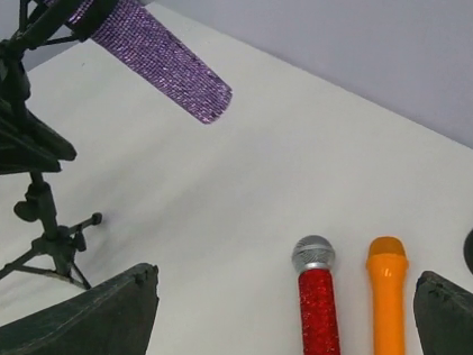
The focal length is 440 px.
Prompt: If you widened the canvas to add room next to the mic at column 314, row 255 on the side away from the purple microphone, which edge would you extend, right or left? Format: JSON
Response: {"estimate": "right"}

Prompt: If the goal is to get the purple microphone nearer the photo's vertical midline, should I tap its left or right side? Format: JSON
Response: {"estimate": "left"}

